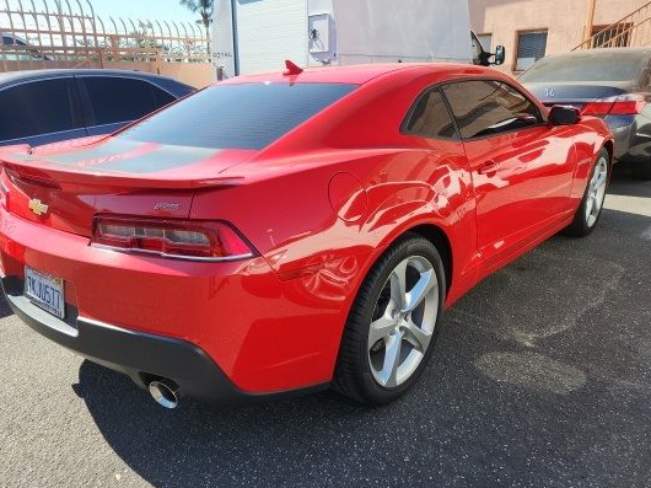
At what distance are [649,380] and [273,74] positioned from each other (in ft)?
8.13

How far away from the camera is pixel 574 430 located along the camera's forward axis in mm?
2260

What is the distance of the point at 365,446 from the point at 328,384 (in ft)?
1.00

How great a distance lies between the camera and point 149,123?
2859 millimetres

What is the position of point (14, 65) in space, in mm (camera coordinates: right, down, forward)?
(-5180, -2963, 8720)

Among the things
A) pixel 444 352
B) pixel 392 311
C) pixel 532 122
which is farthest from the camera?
pixel 532 122

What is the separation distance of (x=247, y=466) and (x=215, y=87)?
209cm

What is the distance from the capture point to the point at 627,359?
9.11 ft

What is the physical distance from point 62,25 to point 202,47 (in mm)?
3156

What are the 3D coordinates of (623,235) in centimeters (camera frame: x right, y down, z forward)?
(254, -8, 467)

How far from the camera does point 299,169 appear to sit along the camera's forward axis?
1.95m

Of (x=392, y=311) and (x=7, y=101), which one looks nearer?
(x=392, y=311)

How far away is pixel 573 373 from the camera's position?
266 centimetres

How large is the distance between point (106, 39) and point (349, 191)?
9.54 m

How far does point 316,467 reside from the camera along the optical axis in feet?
6.83

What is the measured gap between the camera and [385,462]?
2101 millimetres

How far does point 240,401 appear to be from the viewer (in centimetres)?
188

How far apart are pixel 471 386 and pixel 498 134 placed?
4.61 ft

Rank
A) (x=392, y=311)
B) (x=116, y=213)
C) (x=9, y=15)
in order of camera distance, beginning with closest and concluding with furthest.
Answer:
(x=116, y=213) → (x=392, y=311) → (x=9, y=15)

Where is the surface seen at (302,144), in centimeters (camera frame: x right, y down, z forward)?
(-9, -40, 216)

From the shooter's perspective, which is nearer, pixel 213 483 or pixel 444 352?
pixel 213 483

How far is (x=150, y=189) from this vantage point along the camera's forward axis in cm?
176

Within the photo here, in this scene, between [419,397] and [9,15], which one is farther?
[9,15]
